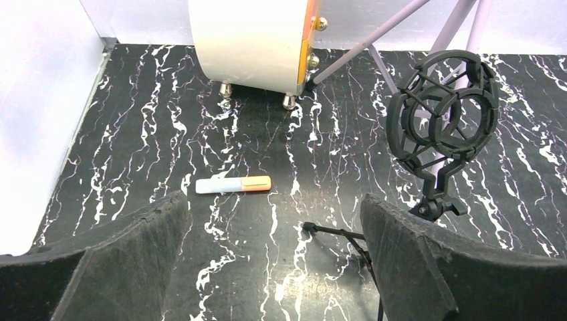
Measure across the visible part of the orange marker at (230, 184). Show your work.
Actual size ~ 11.9 cm
Edges: (195, 186), (271, 182)
Apparent size = sqrt((271 - 195)**2 + (186 - 182)**2) = 76 px
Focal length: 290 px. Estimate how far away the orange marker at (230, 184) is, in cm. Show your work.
Depth = focal length * actual size / apparent size = 290 * 11.9 / 76 = 45.4 cm
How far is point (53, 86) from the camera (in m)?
0.49
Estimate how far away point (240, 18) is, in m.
0.39
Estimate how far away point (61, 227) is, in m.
0.42
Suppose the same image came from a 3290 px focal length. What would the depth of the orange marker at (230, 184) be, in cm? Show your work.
Depth = focal length * actual size / apparent size = 3290 * 11.9 / 76 = 515.1 cm
